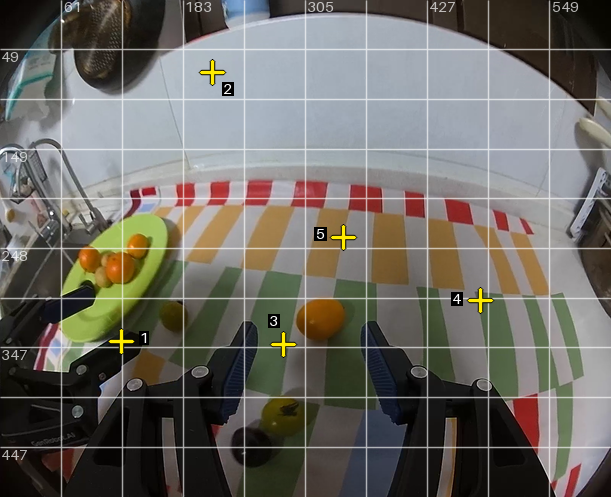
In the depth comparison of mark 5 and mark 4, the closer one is mark 4.
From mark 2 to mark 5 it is 0.28m.
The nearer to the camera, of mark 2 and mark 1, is mark 1.
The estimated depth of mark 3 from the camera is 0.18m.
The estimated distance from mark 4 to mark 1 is 0.30m.
